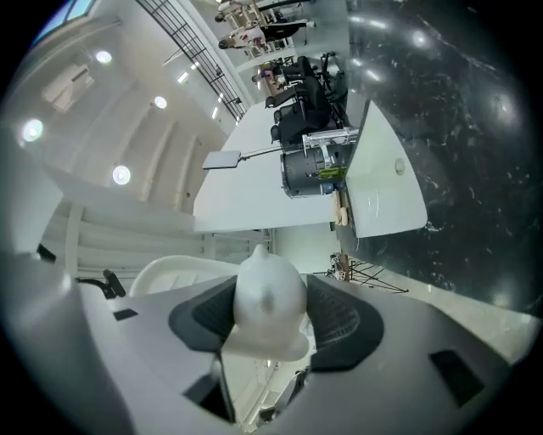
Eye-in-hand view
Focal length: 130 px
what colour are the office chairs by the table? The chairs are black.
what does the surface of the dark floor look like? It's glossy, with pale speckles and vein-like marks.
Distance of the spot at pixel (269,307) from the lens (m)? 0.08 m
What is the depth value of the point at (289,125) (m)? 1.61 m
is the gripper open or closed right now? closed around a pale object
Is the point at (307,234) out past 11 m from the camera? no
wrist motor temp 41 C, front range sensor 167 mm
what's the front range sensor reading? The front range sensor reads 167 mm.
